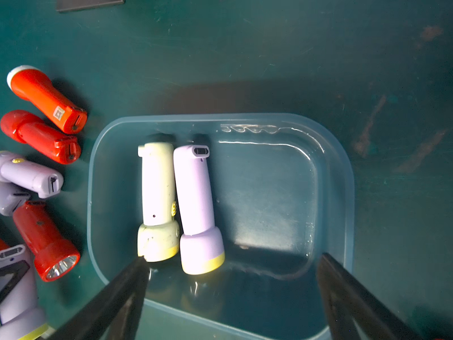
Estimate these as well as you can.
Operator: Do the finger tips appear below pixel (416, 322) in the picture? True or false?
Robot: False.
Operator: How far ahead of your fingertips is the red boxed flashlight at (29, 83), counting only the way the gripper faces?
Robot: About 22.1 cm.
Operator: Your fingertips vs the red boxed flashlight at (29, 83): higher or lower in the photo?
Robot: Lower.
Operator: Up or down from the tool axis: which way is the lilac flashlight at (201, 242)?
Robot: Down.
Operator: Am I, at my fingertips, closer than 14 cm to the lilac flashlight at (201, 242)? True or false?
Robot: True.
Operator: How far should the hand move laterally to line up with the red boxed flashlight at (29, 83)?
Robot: 28.0 cm left.
